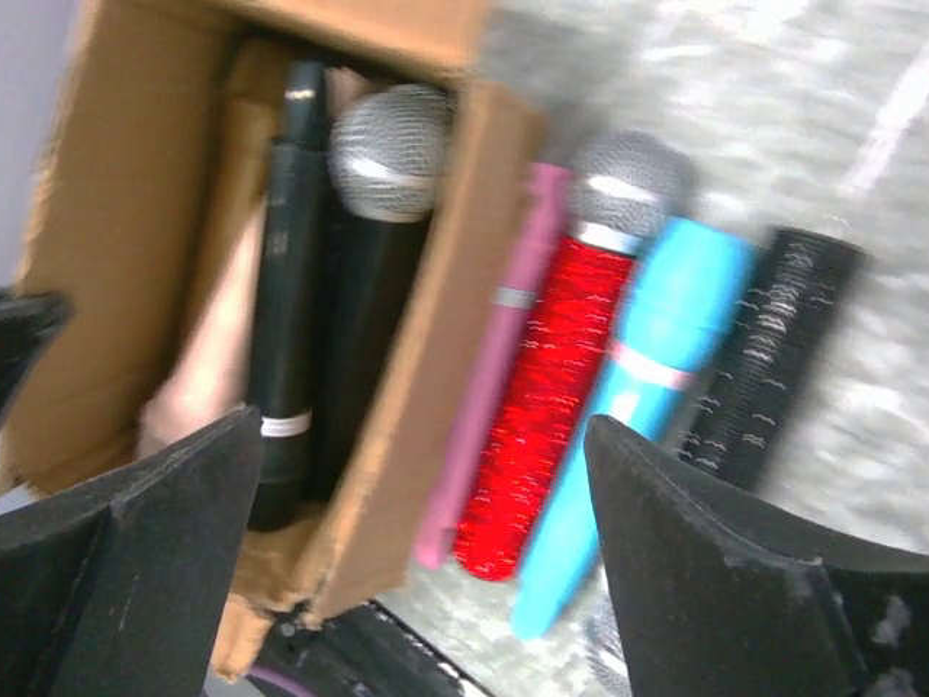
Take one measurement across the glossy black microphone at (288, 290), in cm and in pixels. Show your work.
Physical size ≈ 22.3 cm
Edges: (270, 528), (306, 61)
Apparent size = √((306 - 270)² + (528 - 61)²) = 468 px
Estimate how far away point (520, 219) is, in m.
0.29
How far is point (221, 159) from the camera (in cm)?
32.7
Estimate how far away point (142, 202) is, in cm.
29.3
